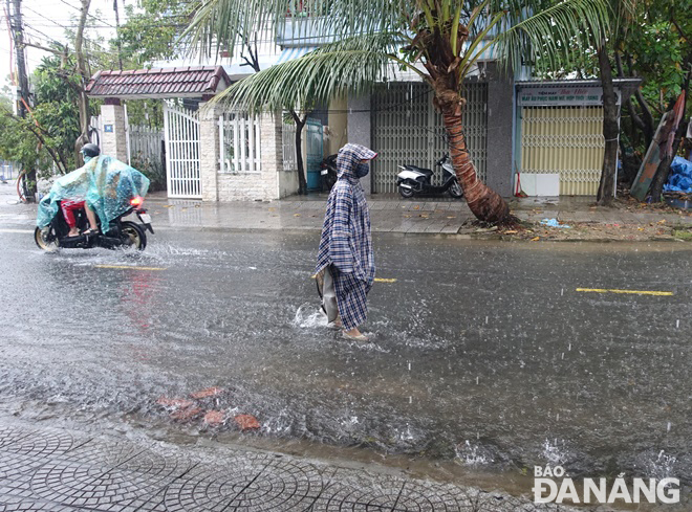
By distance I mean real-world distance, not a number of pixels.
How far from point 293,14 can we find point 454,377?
7161mm

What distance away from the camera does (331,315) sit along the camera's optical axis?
20.3 feet

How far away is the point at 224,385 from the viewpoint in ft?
16.2

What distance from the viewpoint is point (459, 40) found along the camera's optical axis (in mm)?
11484

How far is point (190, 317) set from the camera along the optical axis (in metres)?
6.84

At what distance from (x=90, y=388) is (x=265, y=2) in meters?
7.19

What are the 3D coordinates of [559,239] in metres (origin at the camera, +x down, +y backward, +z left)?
(-0.30, -11.97, -3.82)

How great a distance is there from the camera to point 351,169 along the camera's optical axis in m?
5.86

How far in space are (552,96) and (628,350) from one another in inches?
541

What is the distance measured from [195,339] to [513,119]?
552 inches

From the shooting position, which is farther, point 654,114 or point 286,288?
point 654,114

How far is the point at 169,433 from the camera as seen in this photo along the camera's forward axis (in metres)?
4.20

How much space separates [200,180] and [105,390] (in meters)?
14.3

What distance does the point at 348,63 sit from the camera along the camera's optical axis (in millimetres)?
11531

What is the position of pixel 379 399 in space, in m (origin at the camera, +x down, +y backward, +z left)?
(1.01, -4.71, -0.23)

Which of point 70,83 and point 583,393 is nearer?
point 583,393

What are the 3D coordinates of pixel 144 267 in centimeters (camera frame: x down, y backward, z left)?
(17, -959, 289)

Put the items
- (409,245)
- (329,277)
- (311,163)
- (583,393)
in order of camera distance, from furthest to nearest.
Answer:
(311,163) → (409,245) → (329,277) → (583,393)

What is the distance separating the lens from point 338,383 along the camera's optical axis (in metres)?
5.01

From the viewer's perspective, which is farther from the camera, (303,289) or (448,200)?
(448,200)

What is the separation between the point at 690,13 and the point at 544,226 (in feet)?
21.5

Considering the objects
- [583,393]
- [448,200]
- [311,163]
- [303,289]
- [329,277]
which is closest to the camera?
[583,393]

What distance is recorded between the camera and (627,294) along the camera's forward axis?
25.1 ft
